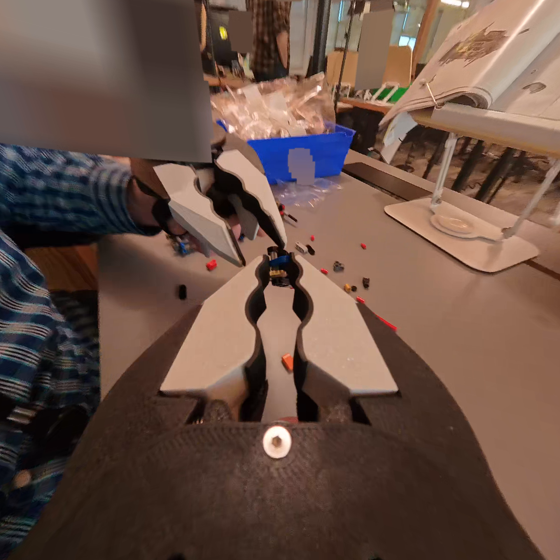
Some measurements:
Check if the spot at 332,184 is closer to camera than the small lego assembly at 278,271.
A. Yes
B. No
B. No
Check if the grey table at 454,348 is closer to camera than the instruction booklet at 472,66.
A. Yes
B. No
A. Yes
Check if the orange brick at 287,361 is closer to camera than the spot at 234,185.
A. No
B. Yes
A. No
